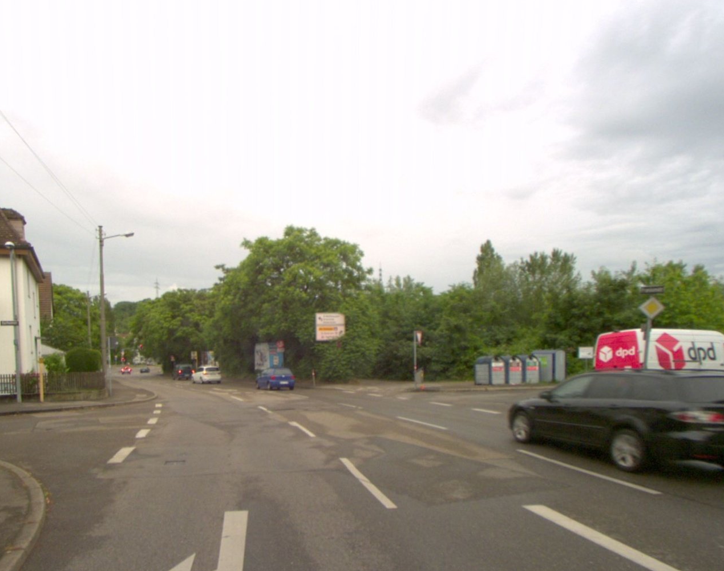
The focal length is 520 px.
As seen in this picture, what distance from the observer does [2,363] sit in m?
20.8

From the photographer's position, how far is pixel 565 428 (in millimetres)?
9247

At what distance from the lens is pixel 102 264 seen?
97.0 ft

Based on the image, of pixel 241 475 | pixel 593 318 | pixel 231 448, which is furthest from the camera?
pixel 593 318

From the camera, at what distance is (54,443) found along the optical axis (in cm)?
1031

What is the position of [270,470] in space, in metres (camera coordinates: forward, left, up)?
(7.96, 1.46, -2.97)

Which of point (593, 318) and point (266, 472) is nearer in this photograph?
point (266, 472)

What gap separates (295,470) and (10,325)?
1567 cm

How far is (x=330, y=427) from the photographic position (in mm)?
13287

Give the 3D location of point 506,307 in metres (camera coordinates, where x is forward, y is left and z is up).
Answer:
(40.94, -10.19, -1.88)

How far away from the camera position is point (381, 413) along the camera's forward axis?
17.2 meters

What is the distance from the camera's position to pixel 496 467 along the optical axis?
8544 mm

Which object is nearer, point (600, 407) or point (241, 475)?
point (241, 475)

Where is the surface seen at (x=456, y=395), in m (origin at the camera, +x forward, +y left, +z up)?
(25.67, -4.41, -5.34)

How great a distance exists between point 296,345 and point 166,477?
100 ft

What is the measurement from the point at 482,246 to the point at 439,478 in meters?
54.7

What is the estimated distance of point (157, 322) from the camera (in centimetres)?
6873

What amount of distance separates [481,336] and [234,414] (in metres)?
26.5

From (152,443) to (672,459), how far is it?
9.16 metres

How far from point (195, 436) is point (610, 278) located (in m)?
30.9

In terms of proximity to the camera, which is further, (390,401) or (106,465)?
(390,401)

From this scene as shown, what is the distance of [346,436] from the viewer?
38.4 feet

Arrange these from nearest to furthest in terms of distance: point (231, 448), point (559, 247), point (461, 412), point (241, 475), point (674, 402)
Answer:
point (241, 475) → point (674, 402) → point (231, 448) → point (461, 412) → point (559, 247)
